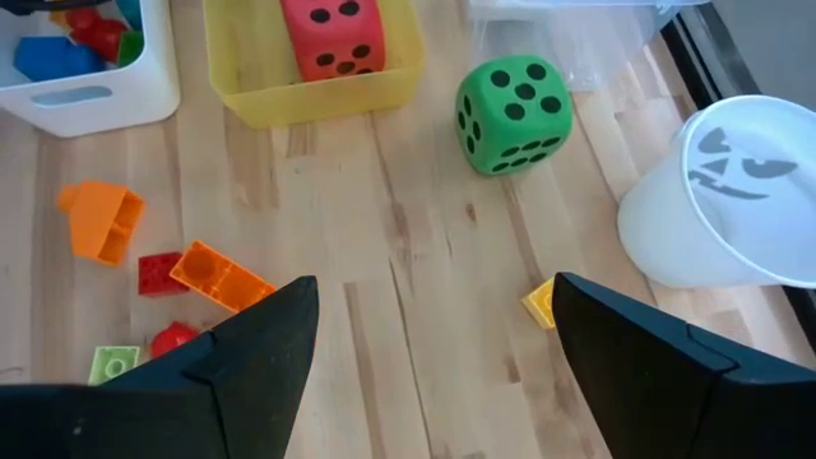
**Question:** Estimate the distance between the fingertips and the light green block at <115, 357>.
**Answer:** 31.6 cm

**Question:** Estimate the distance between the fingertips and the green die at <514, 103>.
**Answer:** 26.7 cm

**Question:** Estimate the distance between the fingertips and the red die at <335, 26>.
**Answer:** 30.7 cm

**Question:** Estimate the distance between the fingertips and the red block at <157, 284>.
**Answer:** 30.8 cm

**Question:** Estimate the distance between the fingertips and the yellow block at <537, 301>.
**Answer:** 26.0 cm

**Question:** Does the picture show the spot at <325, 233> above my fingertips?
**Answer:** yes

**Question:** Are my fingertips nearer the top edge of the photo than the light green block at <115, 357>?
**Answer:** yes

